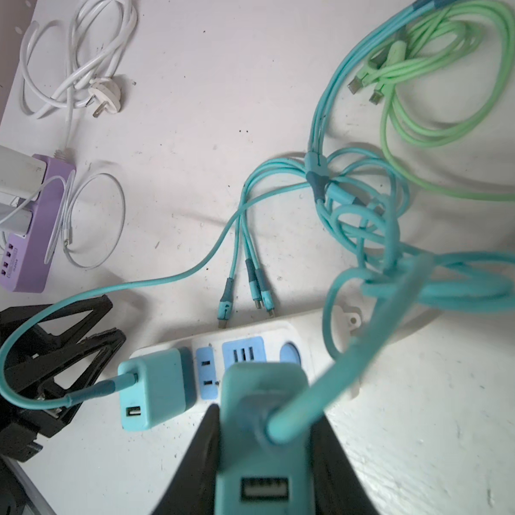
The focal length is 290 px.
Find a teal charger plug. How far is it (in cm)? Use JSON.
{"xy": [159, 398], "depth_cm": 18.8}
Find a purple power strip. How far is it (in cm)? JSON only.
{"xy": [24, 272], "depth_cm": 34.5}
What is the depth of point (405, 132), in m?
0.20
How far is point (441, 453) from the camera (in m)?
0.17
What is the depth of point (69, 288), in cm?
34.3
